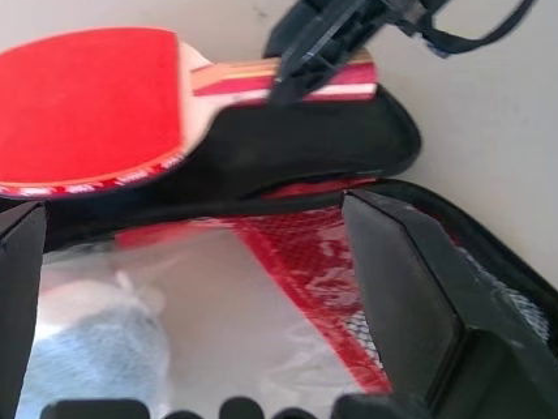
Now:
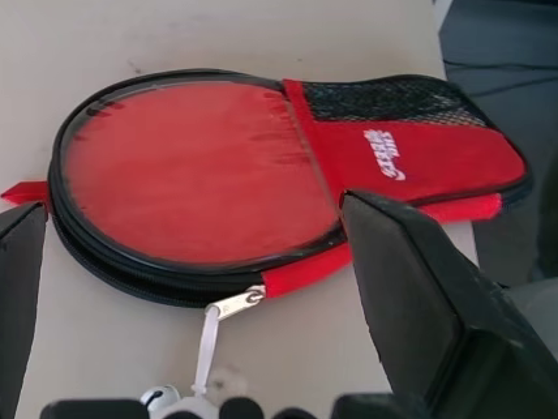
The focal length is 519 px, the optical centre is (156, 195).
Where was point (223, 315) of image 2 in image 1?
hidden
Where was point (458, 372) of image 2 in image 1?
on the gripper
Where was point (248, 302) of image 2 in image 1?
hidden
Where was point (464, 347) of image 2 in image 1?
on the gripper
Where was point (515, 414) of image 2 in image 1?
on the gripper
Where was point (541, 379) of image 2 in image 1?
on the gripper
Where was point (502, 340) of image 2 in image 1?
on the gripper
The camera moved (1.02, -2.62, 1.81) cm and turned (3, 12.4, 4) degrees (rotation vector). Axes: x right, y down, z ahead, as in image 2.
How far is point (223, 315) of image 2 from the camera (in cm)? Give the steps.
In image 1: hidden, so can't triangulate
Depth ≈ 26.0 cm
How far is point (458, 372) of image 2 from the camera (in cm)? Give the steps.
In image 1: it moves with the camera, so can't triangulate
Depth ≈ 7.9 cm
